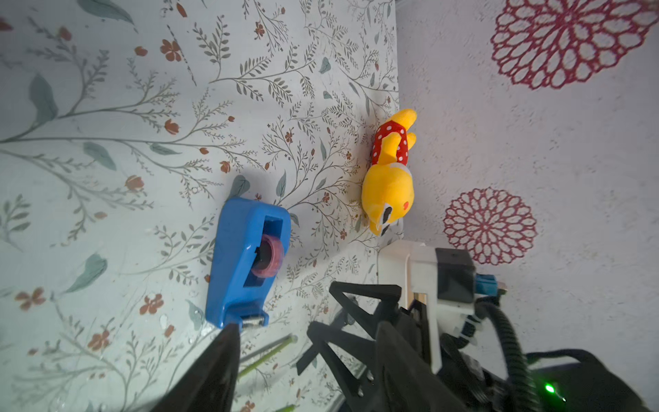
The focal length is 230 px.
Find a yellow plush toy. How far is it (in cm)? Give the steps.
Location: (388, 189)
Edge pixels: (367, 171), (410, 172)
Span in pixels = sqrt((410 - 367)^2 + (172 - 171)^2) = 43 px
Real span ≈ 6.8 cm
Distance = focal length * real span / span in pixels = 230 * 6.8 / 43 = 36.4 cm
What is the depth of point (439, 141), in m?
0.545
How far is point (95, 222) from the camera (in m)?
0.162
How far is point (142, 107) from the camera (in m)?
0.180
